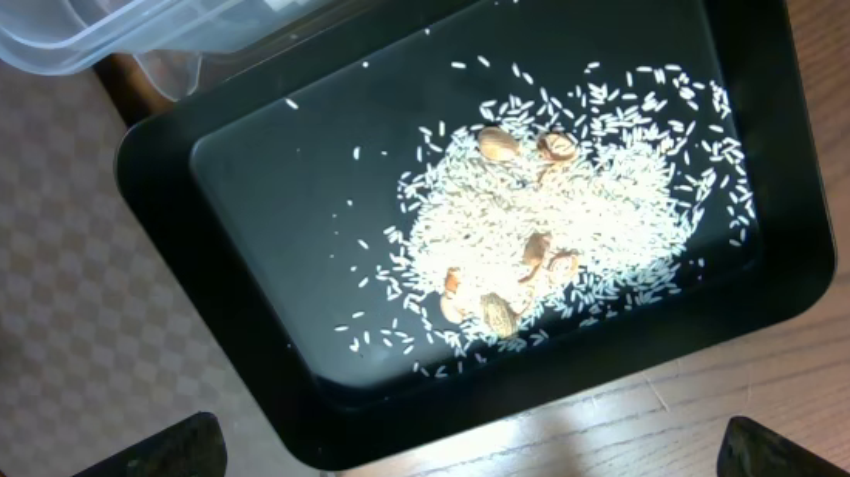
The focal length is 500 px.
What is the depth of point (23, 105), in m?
0.238
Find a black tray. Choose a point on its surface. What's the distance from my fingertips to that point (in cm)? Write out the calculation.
Where the fingertips would meet: at (463, 459), depth ≈ 9.5 cm
Black tray: at (238, 169), depth ≈ 24.5 cm
Ahead = object depth − fingertip depth = 24.5 − 9.5 = 15.0 cm
Right of the fingertips ≈ -11.0 cm
Down from the fingertips ≈ -8.7 cm
Straight-line distance = √(ahead² + right² + down²) = √(15.0² + (-11.0)² + (-8.7)²) = 20.5 cm
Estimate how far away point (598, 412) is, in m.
0.290
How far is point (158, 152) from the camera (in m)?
0.222
